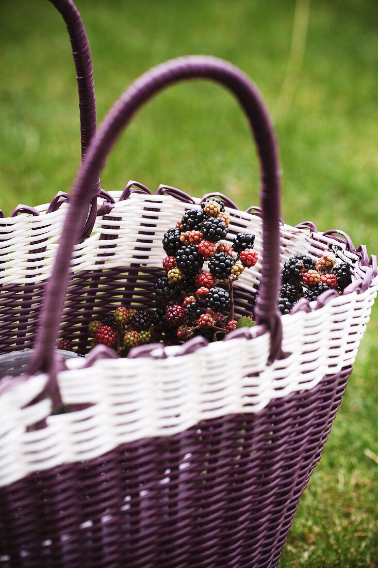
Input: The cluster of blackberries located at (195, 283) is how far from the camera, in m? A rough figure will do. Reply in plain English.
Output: The cluster of blackberries located at (195, 283) sits 0.71 meters from the camera.
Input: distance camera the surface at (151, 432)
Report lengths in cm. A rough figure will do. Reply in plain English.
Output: From the viewpoint of this photo, the surface at (151, 432) is 54 centimeters away.
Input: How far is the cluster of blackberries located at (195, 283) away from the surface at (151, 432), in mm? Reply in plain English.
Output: The distance separating the cluster of blackberries located at (195, 283) and the surface at (151, 432) is roughly 199 millimeters.
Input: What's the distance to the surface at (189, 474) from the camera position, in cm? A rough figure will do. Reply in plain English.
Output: Looking through the camera, the surface at (189, 474) is about 56 centimeters away.
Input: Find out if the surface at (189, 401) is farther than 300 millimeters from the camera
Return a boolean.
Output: True
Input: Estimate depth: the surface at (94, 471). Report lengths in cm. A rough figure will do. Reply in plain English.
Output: In camera coordinates, the surface at (94, 471) has a depth of 54 centimeters.
